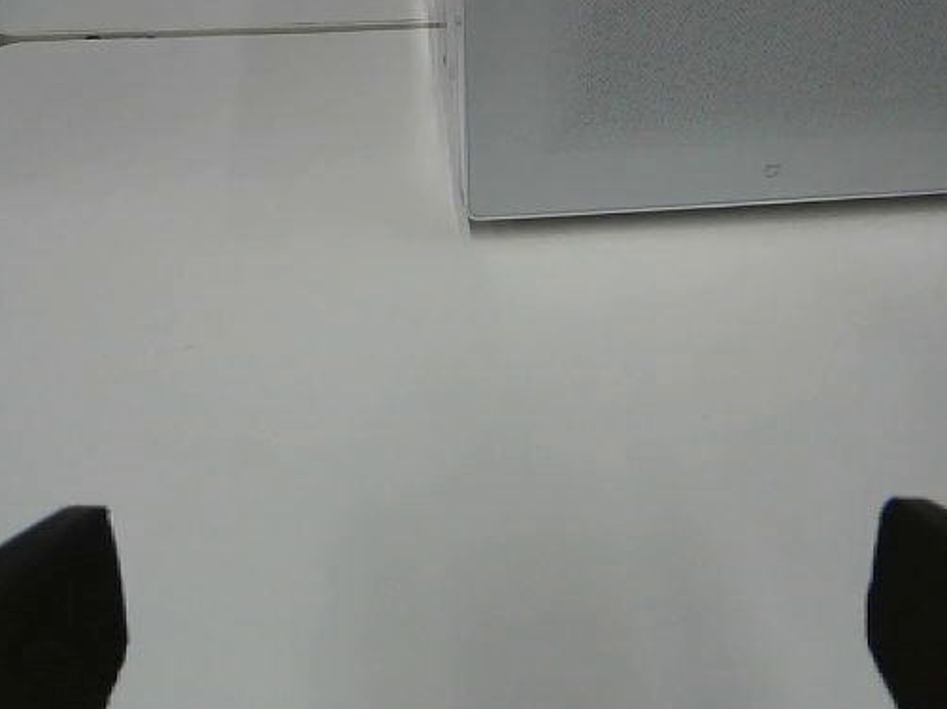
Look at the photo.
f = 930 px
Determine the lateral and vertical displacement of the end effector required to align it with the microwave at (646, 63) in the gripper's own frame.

Shift 0.071 meters right and 0.034 meters up.

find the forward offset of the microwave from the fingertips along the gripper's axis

Approx. 0.343 meters.

